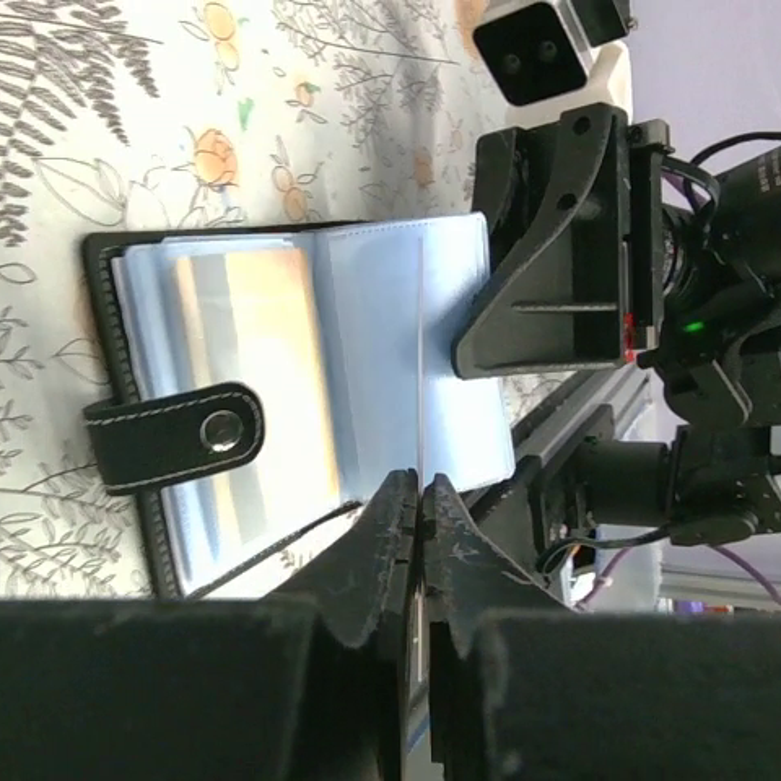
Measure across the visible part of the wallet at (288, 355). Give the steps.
True span ≈ 9.9 cm
Opposite edges: (273, 227), (310, 524)
Apparent span = √((310 − 273)² + (524 − 227)²) = 299 px
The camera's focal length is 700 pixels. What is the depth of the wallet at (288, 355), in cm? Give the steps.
Distance from the camera = focal length × true span ÷ apparent span = 700 × 9.9 ÷ 299 = 23.2 cm
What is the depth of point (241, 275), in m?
0.21
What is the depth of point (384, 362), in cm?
24.5
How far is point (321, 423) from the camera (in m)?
0.24
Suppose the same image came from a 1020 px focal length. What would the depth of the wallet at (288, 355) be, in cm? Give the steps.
Distance from the camera = focal length × true span ÷ apparent span = 1020 × 9.9 ÷ 299 = 33.8 cm
